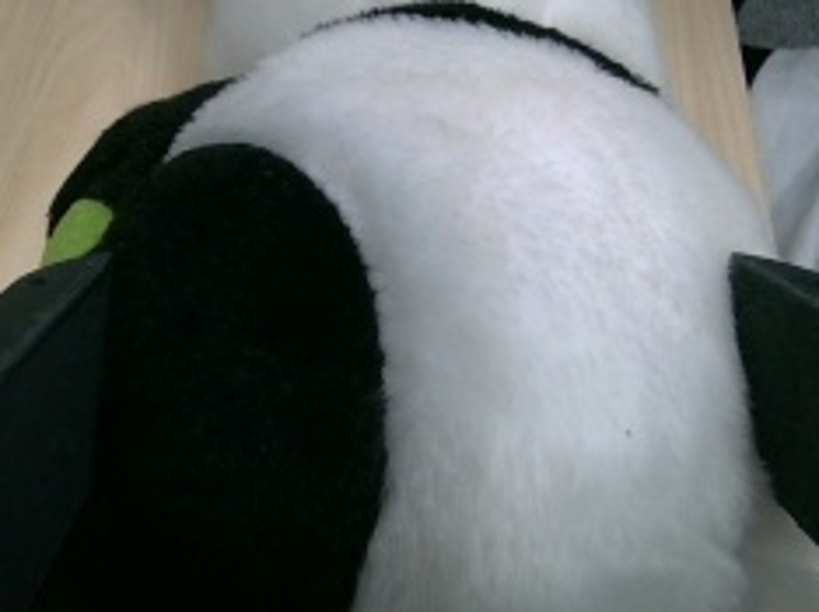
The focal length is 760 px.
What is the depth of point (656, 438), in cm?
8.1
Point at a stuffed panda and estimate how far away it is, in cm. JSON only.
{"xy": [428, 473], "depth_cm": 7.9}
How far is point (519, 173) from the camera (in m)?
0.087
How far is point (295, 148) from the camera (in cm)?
9.5
